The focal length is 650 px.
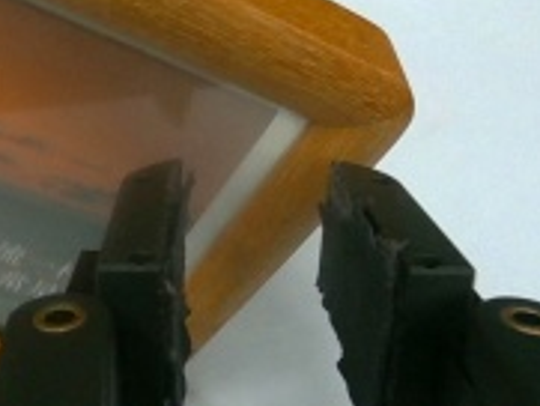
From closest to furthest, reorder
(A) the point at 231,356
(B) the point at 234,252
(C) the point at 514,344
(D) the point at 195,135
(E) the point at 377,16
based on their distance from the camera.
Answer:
(C) the point at 514,344 < (D) the point at 195,135 < (B) the point at 234,252 < (A) the point at 231,356 < (E) the point at 377,16

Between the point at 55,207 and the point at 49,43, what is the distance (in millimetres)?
33

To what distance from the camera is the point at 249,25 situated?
84 millimetres

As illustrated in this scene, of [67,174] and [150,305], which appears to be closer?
[150,305]

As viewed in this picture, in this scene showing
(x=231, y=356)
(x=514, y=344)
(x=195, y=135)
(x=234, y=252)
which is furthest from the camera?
(x=231, y=356)

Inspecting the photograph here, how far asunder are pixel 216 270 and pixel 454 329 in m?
0.059

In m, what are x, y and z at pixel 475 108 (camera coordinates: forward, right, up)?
(0.269, 0.081, 0.038)

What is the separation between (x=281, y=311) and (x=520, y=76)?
0.503 feet

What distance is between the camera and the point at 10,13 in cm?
8.2

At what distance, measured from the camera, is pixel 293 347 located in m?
0.204

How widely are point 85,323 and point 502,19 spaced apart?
0.277 m

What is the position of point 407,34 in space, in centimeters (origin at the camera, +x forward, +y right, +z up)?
(27.9, 5.6, 7.1)

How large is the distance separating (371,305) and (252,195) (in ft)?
0.115

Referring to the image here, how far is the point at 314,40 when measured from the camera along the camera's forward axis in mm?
88

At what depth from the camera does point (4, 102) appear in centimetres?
9.2

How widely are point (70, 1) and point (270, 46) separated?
0.027 m

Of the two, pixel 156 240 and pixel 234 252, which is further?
pixel 234 252

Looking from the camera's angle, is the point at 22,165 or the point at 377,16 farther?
the point at 377,16

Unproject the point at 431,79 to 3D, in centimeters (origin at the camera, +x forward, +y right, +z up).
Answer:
(27.0, 6.4, 5.0)

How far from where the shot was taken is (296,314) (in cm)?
20.9

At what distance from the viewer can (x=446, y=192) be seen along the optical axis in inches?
9.71

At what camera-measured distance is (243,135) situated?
0.098 metres

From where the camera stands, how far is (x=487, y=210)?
0.248 metres
